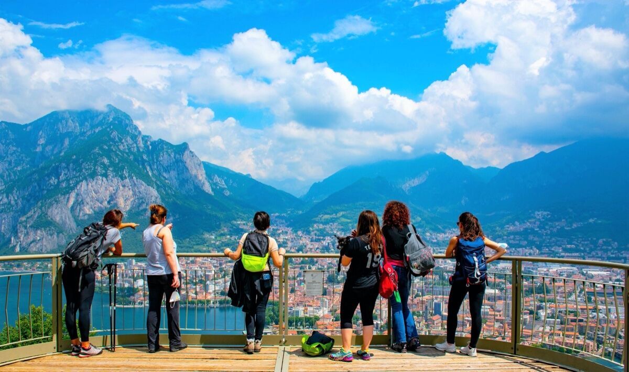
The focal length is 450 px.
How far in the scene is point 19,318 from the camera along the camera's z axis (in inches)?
224

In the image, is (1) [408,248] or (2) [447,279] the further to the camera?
(2) [447,279]

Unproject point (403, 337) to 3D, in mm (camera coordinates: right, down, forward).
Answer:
(1171, 2000, 5883)

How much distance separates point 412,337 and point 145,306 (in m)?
3.66

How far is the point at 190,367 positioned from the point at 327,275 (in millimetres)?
2458

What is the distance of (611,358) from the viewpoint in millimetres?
5008

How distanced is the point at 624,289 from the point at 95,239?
6.03 meters

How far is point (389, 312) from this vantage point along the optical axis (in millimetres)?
6281

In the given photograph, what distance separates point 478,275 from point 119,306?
5.07 meters

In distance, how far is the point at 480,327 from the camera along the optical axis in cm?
571

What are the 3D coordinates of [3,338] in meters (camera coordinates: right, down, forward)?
(-15.11, 7.39, 21.67)

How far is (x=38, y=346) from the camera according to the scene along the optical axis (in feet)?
18.8

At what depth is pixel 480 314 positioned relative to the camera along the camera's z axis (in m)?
5.66

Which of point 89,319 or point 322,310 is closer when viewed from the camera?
point 89,319

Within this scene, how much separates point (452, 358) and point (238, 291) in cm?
289

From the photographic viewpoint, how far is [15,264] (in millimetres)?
56500

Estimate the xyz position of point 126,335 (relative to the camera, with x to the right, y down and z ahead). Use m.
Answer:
(-2.60, 2.06, 6.15)

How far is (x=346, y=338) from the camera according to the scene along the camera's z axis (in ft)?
18.0

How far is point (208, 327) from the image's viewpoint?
6508 millimetres

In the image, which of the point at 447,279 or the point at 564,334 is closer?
the point at 564,334

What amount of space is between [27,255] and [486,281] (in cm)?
549
